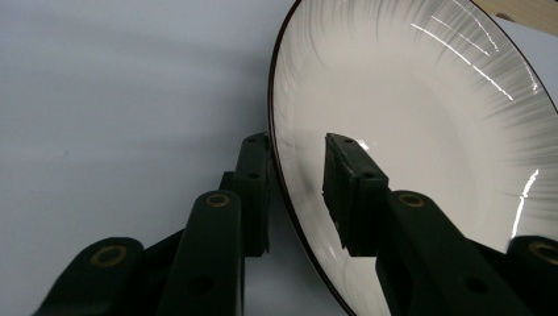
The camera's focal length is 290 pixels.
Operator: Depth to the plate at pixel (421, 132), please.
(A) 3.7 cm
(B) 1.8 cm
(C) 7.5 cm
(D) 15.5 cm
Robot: (D) 15.5 cm
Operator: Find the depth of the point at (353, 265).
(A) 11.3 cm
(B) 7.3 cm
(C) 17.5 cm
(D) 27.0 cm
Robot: (A) 11.3 cm
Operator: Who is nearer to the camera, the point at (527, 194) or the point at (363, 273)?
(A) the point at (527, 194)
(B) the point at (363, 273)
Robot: (B) the point at (363, 273)
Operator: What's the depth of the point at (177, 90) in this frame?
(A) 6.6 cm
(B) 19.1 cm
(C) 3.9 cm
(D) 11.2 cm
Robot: (D) 11.2 cm
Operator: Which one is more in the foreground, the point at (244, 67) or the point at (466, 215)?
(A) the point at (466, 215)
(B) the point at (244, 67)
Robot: (B) the point at (244, 67)
